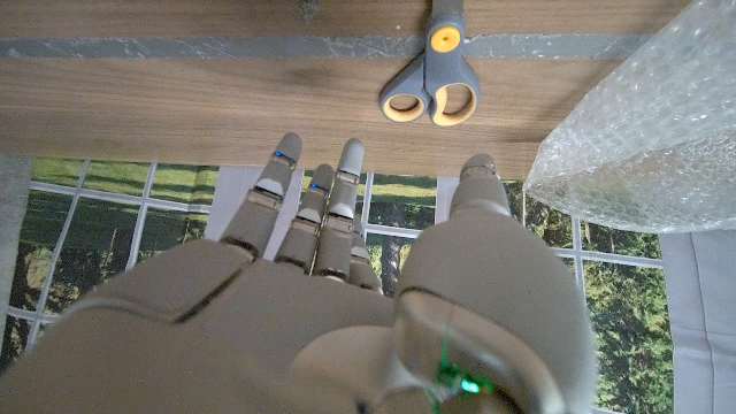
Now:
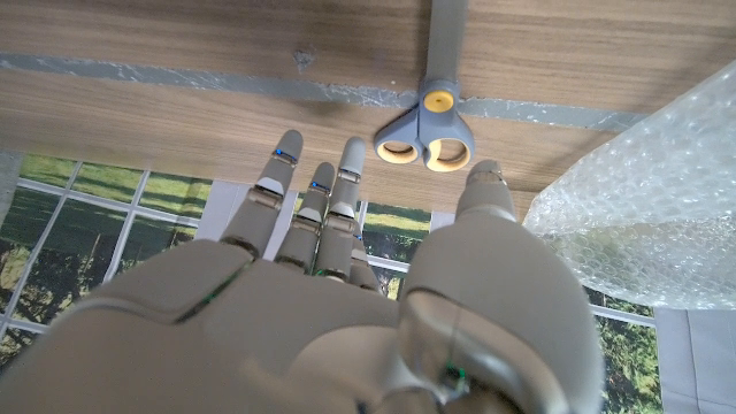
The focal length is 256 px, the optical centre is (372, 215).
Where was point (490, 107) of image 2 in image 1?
[495, 45]
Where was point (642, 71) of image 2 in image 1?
out of view
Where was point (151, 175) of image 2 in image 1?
[158, 167]
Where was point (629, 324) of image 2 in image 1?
[638, 268]
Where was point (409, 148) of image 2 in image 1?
[415, 103]
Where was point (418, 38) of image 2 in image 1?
out of view
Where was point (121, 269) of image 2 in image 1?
[140, 260]
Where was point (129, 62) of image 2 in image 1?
[135, 36]
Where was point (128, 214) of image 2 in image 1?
[140, 207]
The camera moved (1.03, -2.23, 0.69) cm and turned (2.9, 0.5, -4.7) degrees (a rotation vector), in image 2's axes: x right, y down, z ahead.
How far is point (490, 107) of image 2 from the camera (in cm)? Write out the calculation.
In image 1: (495, 45)
Lens distortion: small, but non-square pixels can throw off triangulation
Depth ≈ 16.6 cm
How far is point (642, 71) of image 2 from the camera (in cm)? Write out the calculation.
In image 1: out of view, so can't triangulate
Depth ≈ 12.5 cm
